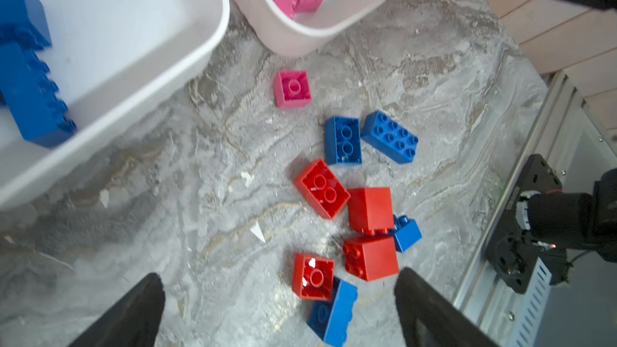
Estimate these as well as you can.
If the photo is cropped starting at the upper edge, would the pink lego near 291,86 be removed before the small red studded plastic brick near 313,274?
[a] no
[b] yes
[b]
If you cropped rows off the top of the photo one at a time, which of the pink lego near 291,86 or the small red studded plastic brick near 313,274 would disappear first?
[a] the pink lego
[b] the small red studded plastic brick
[a]
